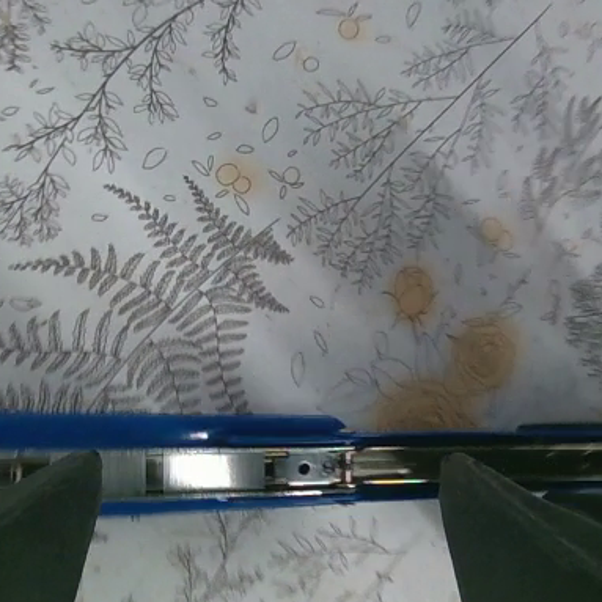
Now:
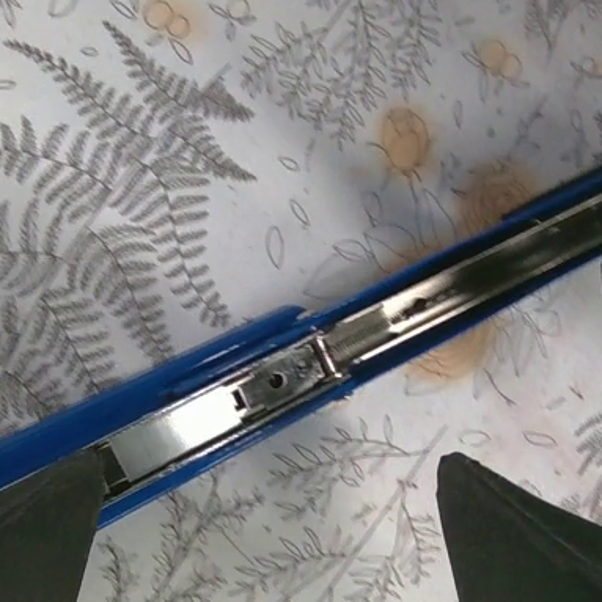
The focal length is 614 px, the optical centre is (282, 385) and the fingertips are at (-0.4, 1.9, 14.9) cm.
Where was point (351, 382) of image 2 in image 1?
[356, 495]
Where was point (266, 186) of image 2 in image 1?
[296, 318]
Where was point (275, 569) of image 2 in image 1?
out of view
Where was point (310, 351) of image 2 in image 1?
[337, 458]
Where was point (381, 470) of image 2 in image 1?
[363, 563]
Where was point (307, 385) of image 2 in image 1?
[325, 482]
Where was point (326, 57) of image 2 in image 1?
[356, 220]
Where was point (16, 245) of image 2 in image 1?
[89, 346]
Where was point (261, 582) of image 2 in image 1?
out of view
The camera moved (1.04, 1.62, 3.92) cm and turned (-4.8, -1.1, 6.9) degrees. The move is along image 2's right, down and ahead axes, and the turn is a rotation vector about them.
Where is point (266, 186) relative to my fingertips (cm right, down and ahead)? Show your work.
Match in image 1: (296, 318)
Lens distortion: small
With the camera's turn undone = (296, 318) rotated by (4.8, 1.1, -6.9) degrees = (297, 263)
Parallax in y = 263 − 186 = 77 px
Pixels from centre = 263 − 385 = -122 px
Depth = (focal length × move down − pixels from centre × move ahead) ÷ parallax = (614 × 1.62 − (-122) × 3.92) ÷ 77 = (994.68 − (-478.24)) ÷ 77 = 1472.92 ÷ 77 = 19.1 cm
Right of the camera = (x − centre x) × depth ÷ focal length = (266 − 282) × 19.1 ÷ 614 = -0.5 cm
Down from the camera = (y − centre y) × depth ÷ focal length = (186 − 385) × 19.1 ÷ 614 = -6.2 cm
From the fingertips = (right, down, depth) − fingertips = (-0.5, -6.2, 19.1) − (-0.4, 1.9, 14.9) = (-0.1, -8.1, 4.2) cm
Would the fingertips close on that exact spot? no
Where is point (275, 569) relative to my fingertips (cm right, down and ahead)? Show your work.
Match in image 1: out of view, so can't triangulate
Depth by eye ≈ 19.0 cm
Right of the camera = (x − centre x) × depth ÷ focal length = (275 − 282) × 19.0 ÷ 614 = -0.2 cm
Down from the camera = (y − centre y) × depth ÷ focal length = (569 − 385) × 19.0 ÷ 614 = 5.7 cm
From the fingertips = (right, down, depth) − fingertips = (-0.2, 5.7, 19.0) − (-0.4, 1.9, 14.9) = (0.2, 3.8, 4.1) cm
Would the fingertips close on that exact spot? no
